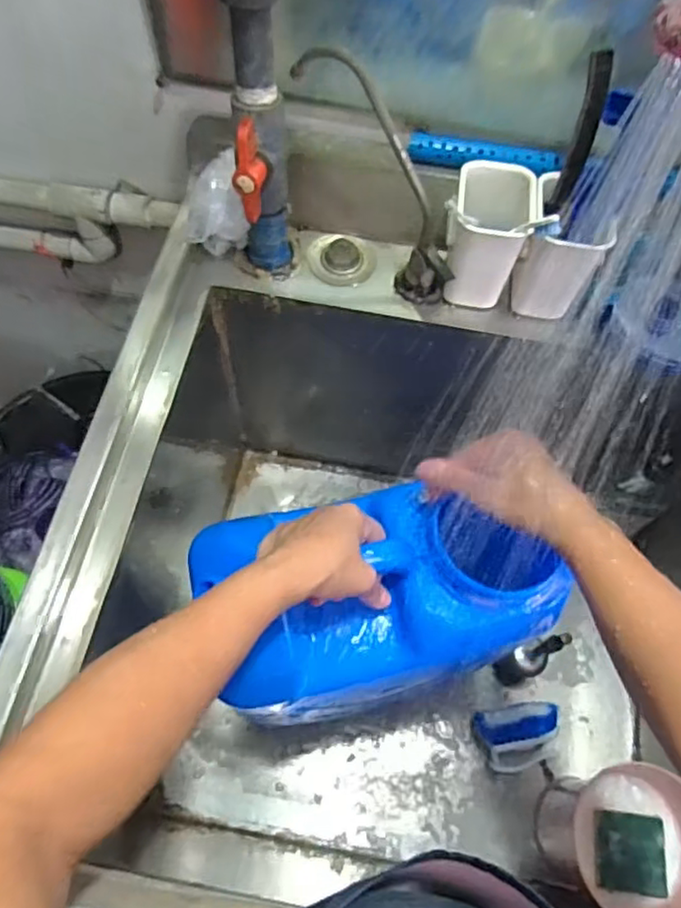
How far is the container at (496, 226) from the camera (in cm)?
60.9
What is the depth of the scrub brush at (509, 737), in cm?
79.4
